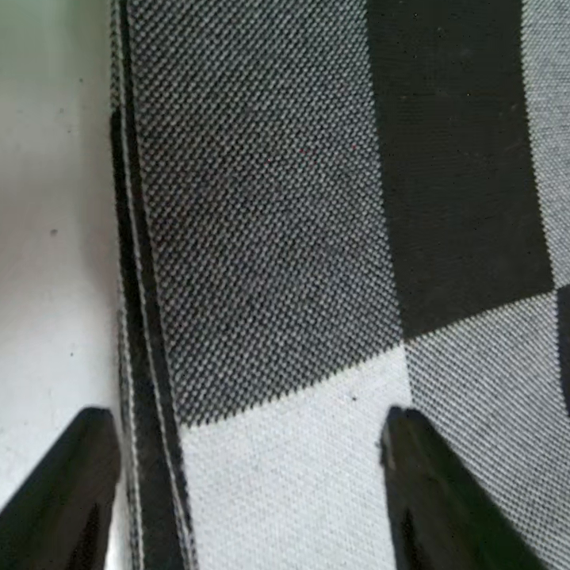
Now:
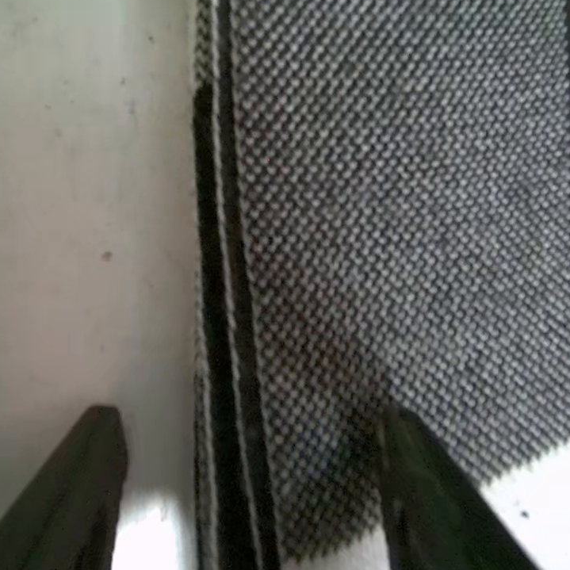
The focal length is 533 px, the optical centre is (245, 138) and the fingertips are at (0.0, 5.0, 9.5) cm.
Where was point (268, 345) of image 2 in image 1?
[164, 279]
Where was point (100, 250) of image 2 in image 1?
[48, 228]
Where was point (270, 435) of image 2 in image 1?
[167, 340]
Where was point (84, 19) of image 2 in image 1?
[32, 69]
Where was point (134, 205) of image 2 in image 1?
[71, 194]
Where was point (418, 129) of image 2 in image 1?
[265, 135]
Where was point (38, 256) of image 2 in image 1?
[4, 232]
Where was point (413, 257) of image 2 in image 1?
[265, 221]
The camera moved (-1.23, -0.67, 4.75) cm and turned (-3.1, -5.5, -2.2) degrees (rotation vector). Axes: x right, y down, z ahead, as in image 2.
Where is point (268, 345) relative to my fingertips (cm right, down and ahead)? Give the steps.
Same point in image 1: (164, 279)
Lens distortion: small
With the camera's turn undone = (164, 279) rotated by (3.1, 5.5, 2.2) degrees = (212, 245)
Shift in y = 245 - 345 = -100 px
Pixels from centre = 245 - 138 = 107 px
Depth = (focal length * move down - pixels from centre * move ahead) / shift = (533 * (-0.67) - 107 * 4.75) / (-100) = (-357.11 - 508.25) / (-100) = -865.36 / (-100) = 8.7 cm
Right of the camera ≈ 0.4 cm
Down from the camera ≈ 3.1 cm
Offset = (right, down, depth) - fingertips = (0.4, 3.1, 8.7) - (0.0, 5.0, 9.5) = (0.4, -1.9, -0.8) cm
If I closed now, would that point be between the fingertips? no
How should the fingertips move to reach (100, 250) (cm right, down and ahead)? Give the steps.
Same point in image 1: (48, 228)
Lens distortion: small
With the camera's turn undone = (48, 228) rotated by (3.1, 5.5, 2.2) degrees = (103, 190)
Shift in y = 190 - 250 = -60 px
Pixels from centre = 190 - 138 = 52 px
Depth = (focal length * move down - pixels from centre * move ahead) / shift = (533 * (-0.67) - 52 * 4.75) / (-60) = (-357.11 - 247) / (-60) = -604.11 / (-60) = 10.1 cm
Right of the camera = (x - centre x) * depth / focal length = (100 - 245) * 10.1 / 533 = -2.7 cm
Down from the camera = (y - centre y) * depth / focal length = (250 - 138) * 10.1 / 533 = 2.1 cm
Offset = (right, down, depth) - fingertips = (-2.7, 2.1, 10.1) - (0.0, 5.0, 9.5) = (-2.7, -2.9, 0.6) cm
If I closed now, would that point be between the fingertips? no
